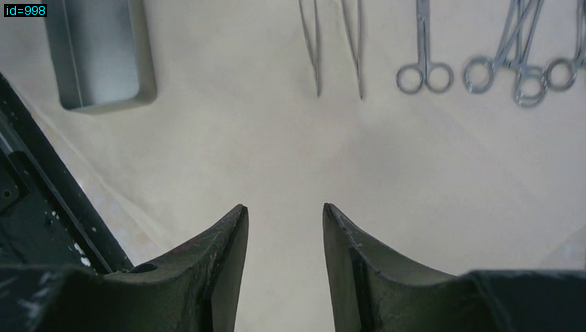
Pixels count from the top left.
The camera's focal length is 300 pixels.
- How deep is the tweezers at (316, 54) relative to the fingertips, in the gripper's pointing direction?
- 195 mm
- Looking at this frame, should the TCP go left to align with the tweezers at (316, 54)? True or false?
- False
